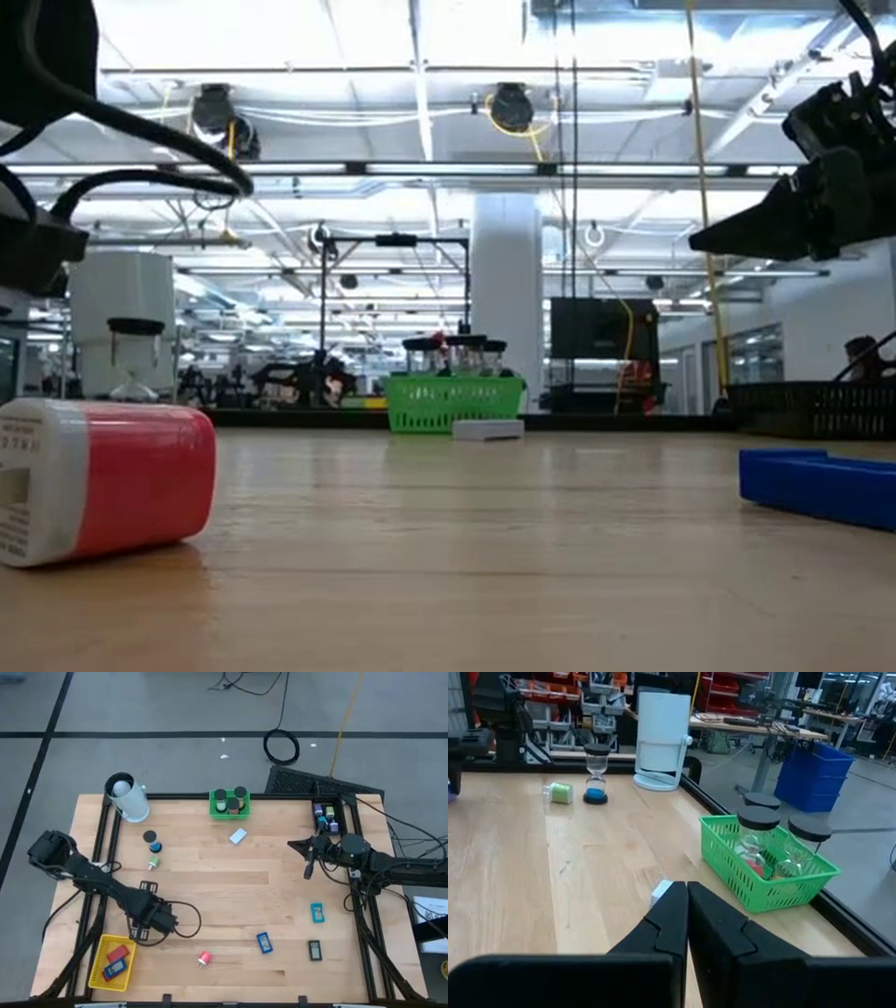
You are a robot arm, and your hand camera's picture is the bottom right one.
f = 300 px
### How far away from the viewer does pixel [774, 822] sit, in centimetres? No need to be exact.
33

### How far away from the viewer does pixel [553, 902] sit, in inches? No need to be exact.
12

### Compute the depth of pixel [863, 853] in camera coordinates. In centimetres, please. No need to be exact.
232

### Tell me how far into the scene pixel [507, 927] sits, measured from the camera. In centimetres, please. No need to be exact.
27

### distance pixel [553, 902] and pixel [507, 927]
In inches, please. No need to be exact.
2

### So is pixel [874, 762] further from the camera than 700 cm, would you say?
No

